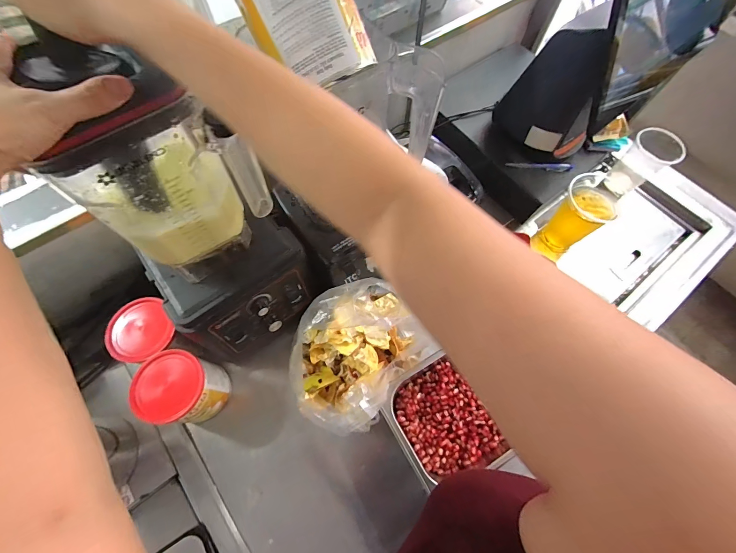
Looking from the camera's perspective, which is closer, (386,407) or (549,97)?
(386,407)

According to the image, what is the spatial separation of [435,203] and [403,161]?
0.033 m

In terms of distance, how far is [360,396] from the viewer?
410mm

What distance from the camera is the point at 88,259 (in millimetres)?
552

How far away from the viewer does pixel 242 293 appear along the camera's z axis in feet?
1.507

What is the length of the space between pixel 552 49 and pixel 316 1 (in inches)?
19.27

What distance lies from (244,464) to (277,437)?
6.3cm

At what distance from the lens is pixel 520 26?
2.699 ft

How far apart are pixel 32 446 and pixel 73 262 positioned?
540 millimetres

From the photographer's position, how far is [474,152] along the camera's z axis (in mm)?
715

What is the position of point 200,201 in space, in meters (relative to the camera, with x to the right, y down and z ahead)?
(-0.177, -0.080, 0.338)

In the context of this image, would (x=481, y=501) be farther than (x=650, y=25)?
No

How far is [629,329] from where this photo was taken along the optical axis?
0.475 ft

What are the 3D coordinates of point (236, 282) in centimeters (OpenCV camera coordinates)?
(-18.8, 0.8, 45.4)

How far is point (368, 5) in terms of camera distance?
0.554 metres

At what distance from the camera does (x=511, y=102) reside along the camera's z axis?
0.634 metres

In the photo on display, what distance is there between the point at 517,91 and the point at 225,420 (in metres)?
0.811

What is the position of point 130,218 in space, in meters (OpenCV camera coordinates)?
(-0.225, -0.055, 0.301)

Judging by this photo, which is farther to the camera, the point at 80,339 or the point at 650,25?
the point at 650,25

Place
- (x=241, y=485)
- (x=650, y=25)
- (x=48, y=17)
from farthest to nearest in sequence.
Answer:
(x=650, y=25) > (x=241, y=485) > (x=48, y=17)

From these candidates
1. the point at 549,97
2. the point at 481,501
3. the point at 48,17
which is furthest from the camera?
the point at 549,97

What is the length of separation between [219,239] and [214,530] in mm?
444

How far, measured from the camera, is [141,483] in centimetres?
51.3
